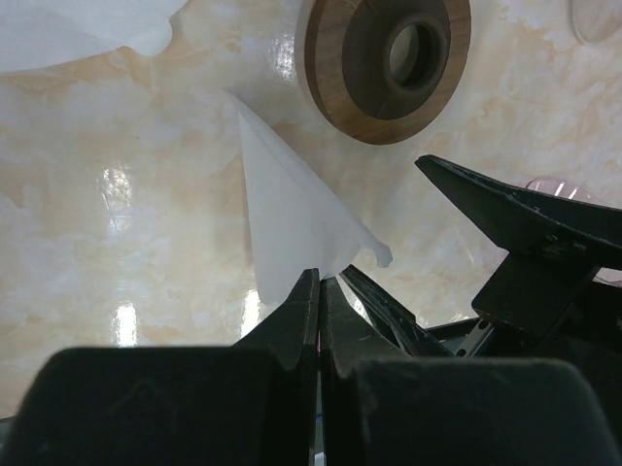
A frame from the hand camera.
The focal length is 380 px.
How far is pixel column 515, row 61 from where the picture was taken? Answer in a sentence. Answer: The photo places pixel column 515, row 61 at a depth of 257 millimetres.
Tell me the distance from the viewpoint to pixel column 41, row 74. Answer in a sentence. Answer: The z-distance from the camera to pixel column 41, row 74 is 151 millimetres.
Please estimate how far pixel column 308, row 17 lies from pixel column 276, row 139. Reply in plain English. Answer: Straight-line distance, pixel column 308, row 17 to pixel column 276, row 139: 61 millimetres.
How far off is pixel column 308, row 17 from whoever took this picture? Answer in a sentence. Answer: The camera is separated from pixel column 308, row 17 by 185 millimetres.
Looking at this photo, what's the depth of pixel column 19, row 262? Answer in a sentence. Answer: The z-distance from the camera to pixel column 19, row 262 is 180 millimetres.
I want to know how far pixel column 19, row 262 is from pixel column 317, row 54. Answer in a sentence. Answer: Measured in 3D, the distance from pixel column 19, row 262 to pixel column 317, row 54 is 175 millimetres.
